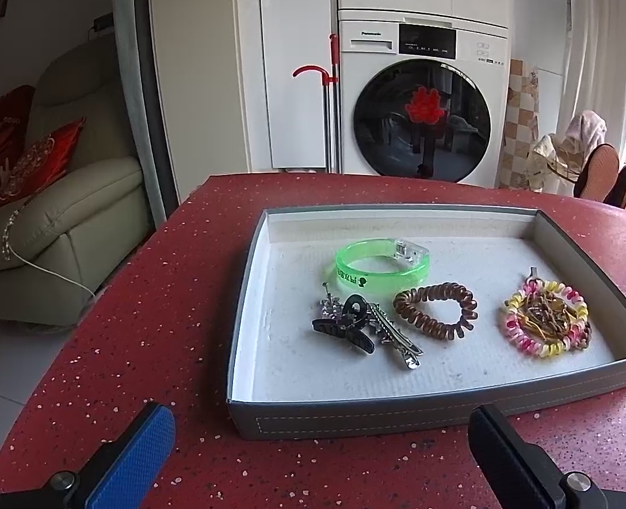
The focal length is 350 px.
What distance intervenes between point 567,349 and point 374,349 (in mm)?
139

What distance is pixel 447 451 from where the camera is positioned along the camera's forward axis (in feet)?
0.515

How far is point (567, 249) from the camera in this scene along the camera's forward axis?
0.280 m

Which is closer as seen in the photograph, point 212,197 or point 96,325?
point 96,325

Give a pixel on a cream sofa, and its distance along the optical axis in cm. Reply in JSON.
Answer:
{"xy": [47, 243], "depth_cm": 73.7}

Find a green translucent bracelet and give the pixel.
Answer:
(382,266)

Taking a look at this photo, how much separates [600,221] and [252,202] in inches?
19.47

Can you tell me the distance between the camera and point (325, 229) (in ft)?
1.107

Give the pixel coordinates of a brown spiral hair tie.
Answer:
(435, 311)

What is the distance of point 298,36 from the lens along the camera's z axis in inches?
42.46

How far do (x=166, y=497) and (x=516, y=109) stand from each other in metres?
1.478

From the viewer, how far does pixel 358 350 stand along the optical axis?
8.67 inches

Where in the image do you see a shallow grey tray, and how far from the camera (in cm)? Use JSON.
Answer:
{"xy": [375, 420], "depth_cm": 16.0}

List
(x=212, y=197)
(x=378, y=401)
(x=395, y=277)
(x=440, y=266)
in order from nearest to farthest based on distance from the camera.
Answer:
(x=378, y=401), (x=395, y=277), (x=440, y=266), (x=212, y=197)

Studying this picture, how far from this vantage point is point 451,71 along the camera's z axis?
1046 millimetres

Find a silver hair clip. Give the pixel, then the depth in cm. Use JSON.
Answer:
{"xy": [394, 340], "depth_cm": 21.6}

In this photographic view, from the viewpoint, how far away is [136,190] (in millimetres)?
1094

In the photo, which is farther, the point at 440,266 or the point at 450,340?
the point at 440,266

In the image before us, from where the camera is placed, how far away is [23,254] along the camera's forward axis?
2.401ft

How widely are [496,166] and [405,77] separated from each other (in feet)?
1.582

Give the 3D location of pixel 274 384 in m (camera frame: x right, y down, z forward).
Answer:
(-0.023, 0.078, 0.202)

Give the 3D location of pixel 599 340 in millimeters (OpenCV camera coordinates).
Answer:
(226, 58, 207)
